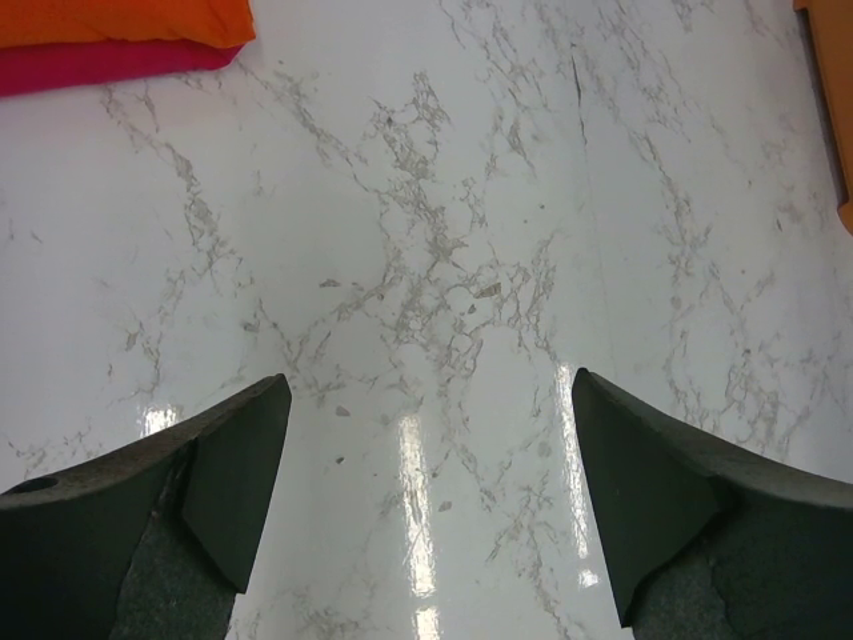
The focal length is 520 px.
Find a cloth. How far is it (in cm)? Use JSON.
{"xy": [40, 67], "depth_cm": 31.0}
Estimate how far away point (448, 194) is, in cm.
41.8
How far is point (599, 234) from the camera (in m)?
0.464
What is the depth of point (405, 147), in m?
0.410
